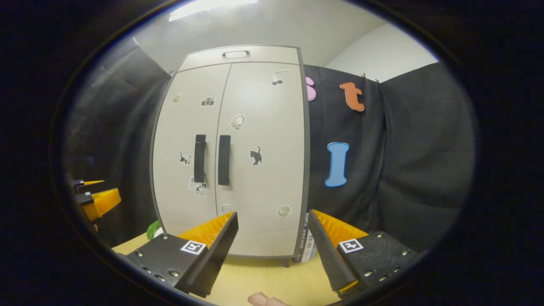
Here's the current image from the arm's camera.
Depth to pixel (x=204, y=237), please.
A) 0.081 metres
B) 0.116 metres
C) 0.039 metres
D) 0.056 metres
A
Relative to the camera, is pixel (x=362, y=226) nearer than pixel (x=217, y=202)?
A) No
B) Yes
A
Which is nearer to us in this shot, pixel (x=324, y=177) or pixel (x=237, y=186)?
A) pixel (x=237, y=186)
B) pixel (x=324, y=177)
A
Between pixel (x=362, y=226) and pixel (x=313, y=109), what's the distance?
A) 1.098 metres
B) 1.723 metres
A
